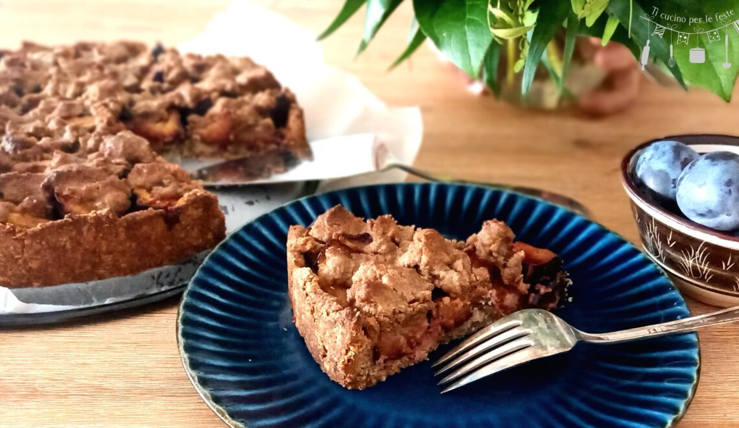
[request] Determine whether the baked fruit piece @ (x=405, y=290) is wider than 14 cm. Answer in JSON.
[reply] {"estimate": false}
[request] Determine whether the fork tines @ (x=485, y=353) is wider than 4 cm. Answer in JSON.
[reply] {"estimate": false}
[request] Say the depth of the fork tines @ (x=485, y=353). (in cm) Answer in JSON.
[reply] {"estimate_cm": 41}
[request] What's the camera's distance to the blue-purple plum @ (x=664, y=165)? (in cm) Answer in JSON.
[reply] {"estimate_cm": 45}
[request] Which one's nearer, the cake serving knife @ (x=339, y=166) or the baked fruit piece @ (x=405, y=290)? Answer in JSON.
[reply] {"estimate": "baked fruit piece"}
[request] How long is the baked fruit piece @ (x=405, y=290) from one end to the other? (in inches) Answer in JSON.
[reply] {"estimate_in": 5}
